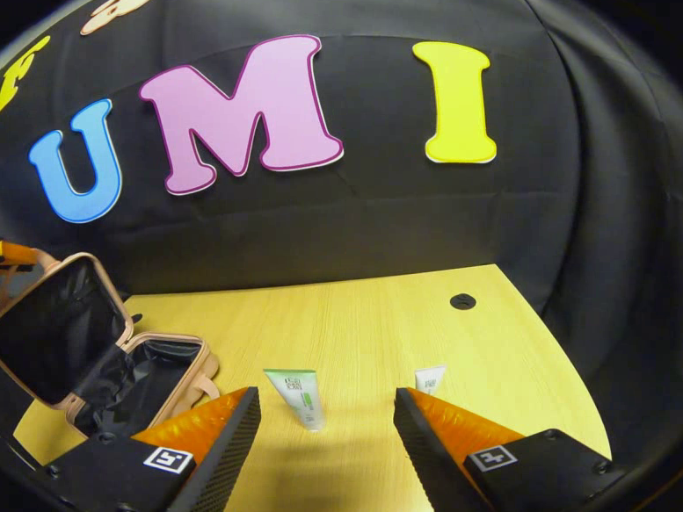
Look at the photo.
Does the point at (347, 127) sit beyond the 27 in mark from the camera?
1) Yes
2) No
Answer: 2
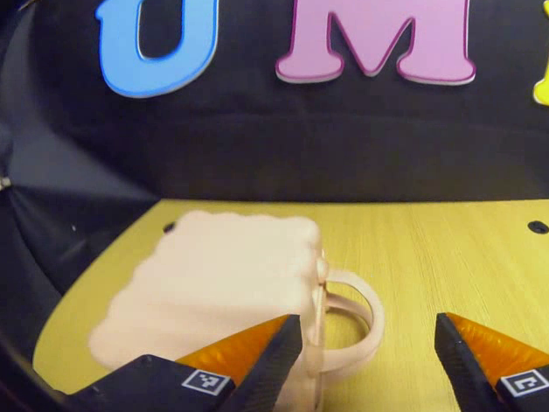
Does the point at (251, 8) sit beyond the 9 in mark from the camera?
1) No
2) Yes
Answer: 2
